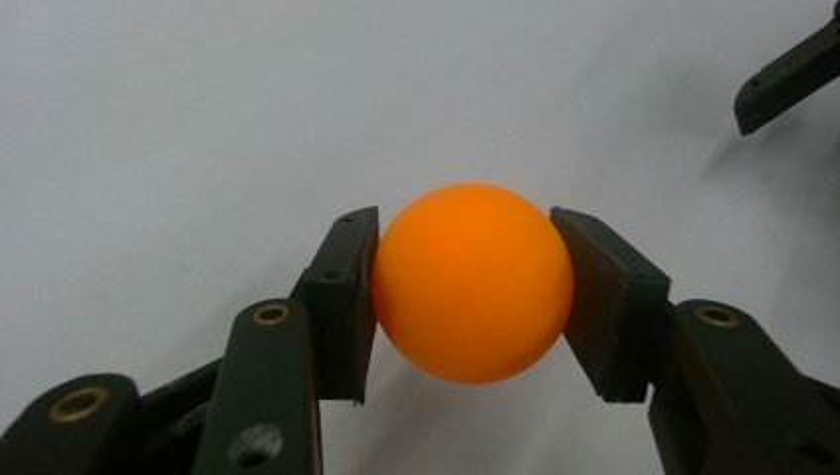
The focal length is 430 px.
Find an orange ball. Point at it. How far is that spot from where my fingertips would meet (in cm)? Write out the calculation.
Where the fingertips would meet: at (458, 245), depth ≈ 11.2 cm
Orange ball: at (474, 282), depth ≈ 7.8 cm
Forward = object depth - fingertip depth = 7.8 - 11.2 = -3.4 cm
Right of the fingertips ≈ 0.0 cm
Down from the fingertips ≈ 0.6 cm
Distance = √(forward² + right² + down²) = √((-3.4)² + 0.0² + 0.6²) = 3.5 cm
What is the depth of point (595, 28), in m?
0.23
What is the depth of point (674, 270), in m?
0.16
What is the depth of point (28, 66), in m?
0.19
